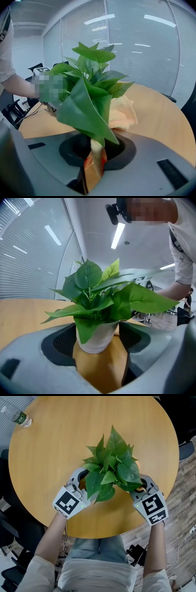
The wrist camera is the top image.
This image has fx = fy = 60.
**Between the spot at (127, 47) and the spot at (121, 66), what's the distance in centimeters? Answer in a sentence.**
I'd say 29.5 cm.

**Find the distance between the spot at (127, 47) and the camera. [centimeters] Tell me briefly.**
Depth: 58.7 cm.

**Checking: how far is the spot at (125, 48) from my camera right now in centimeters? Tell me briefly.**
60.9 cm or so.

